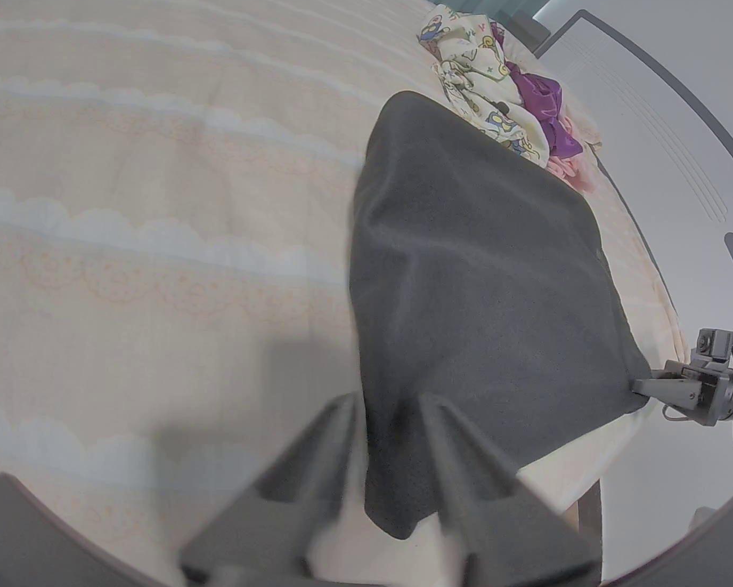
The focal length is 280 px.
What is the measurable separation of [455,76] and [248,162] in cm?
33.4

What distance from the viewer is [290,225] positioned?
0.120 m

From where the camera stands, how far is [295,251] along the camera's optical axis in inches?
4.58

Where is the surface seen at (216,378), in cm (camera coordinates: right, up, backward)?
(-5.0, -2.9, -8.5)

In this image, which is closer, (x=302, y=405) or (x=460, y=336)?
(x=302, y=405)

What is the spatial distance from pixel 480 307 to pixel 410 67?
29.4 cm

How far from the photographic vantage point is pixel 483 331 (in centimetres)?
13.7

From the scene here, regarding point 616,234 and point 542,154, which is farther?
point 616,234

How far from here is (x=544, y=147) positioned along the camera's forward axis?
26.9 cm

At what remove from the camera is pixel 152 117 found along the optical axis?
0.100 m

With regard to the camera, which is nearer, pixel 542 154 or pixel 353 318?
pixel 353 318

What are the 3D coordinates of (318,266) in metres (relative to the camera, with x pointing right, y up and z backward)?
(-0.021, 0.012, -0.119)

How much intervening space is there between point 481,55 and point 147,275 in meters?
0.416

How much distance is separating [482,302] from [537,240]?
9.7 cm

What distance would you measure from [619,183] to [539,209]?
88.6cm

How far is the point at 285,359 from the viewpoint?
0.323 feet

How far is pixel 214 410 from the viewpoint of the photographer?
0.081 metres

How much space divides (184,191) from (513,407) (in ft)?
0.628

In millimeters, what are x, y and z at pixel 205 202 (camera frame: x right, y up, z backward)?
(-68, 36, -103)

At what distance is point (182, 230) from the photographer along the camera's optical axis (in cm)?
9.5

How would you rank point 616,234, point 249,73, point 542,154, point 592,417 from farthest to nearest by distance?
point 616,234
point 542,154
point 592,417
point 249,73

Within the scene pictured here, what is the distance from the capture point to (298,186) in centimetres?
12.9

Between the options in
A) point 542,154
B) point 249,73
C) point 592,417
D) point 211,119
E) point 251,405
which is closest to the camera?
point 251,405
